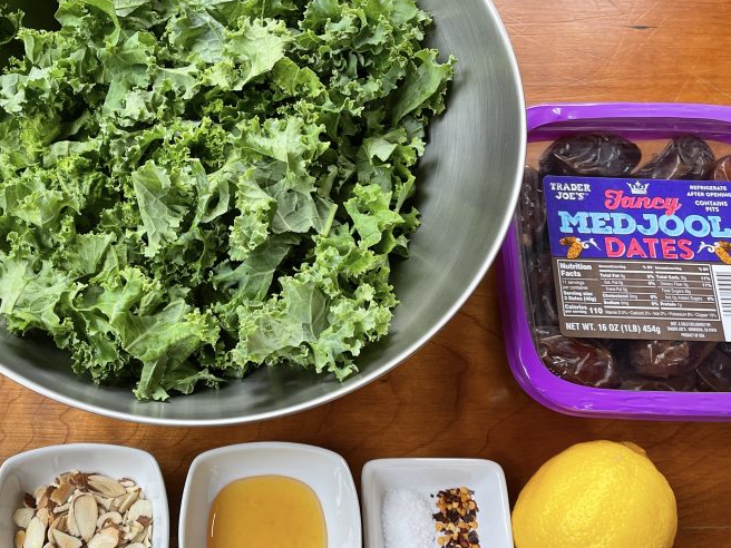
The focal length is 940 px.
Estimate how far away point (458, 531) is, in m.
0.424
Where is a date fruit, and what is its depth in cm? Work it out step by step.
Position in the image: (590, 156)
Opposite edges: (539, 157), (640, 154)
Span in the image = sqrt((640 - 539)**2 + (157 - 154)**2) = 101 px
Actual span ~ 4.8 cm
Distance from the camera = focal length * actual span / span in the image = 940 * 4.8 / 101 = 44.7 cm
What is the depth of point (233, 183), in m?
0.359
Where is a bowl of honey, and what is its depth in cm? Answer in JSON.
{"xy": [270, 536], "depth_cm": 42.3}
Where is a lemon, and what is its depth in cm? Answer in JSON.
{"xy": [594, 526], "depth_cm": 38.1}
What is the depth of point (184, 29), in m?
0.388
